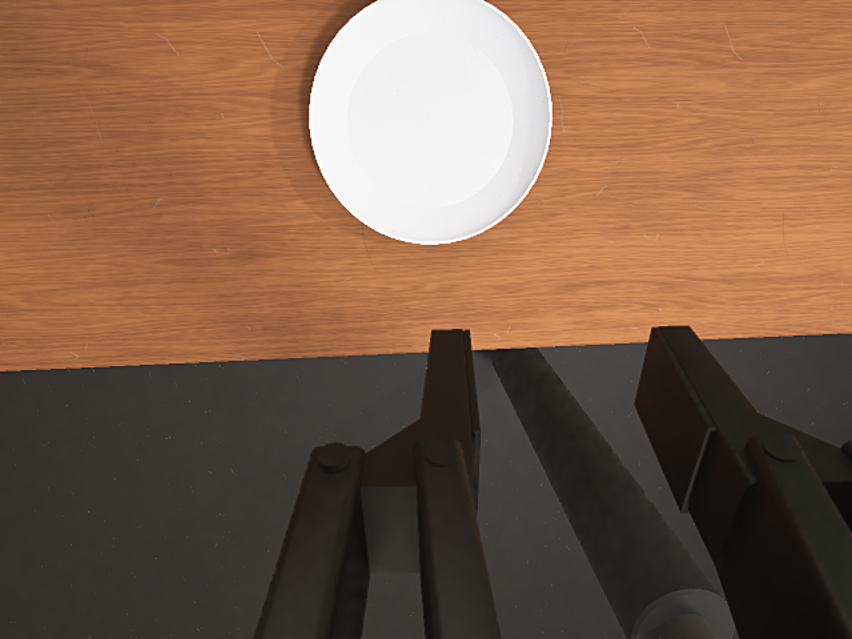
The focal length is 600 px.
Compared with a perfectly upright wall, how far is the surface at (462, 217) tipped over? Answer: 64 degrees
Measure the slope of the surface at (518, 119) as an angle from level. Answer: 21 degrees
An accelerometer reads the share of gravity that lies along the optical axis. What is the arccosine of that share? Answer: 17 degrees
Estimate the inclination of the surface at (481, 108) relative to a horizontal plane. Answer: 0 degrees
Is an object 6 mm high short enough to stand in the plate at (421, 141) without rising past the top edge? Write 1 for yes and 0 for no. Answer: 1
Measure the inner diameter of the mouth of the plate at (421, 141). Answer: 150 mm
